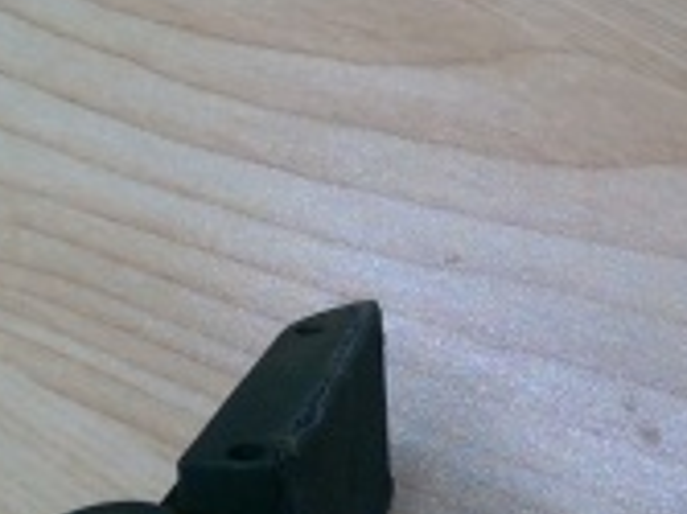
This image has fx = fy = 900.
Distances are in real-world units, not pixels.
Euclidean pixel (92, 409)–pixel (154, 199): 0.033 metres
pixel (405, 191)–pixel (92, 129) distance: 0.049 metres
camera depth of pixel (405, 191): 0.132 metres
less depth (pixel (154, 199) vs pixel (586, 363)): pixel (586, 363)
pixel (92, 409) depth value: 0.120 metres
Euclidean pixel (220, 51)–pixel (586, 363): 0.080 metres
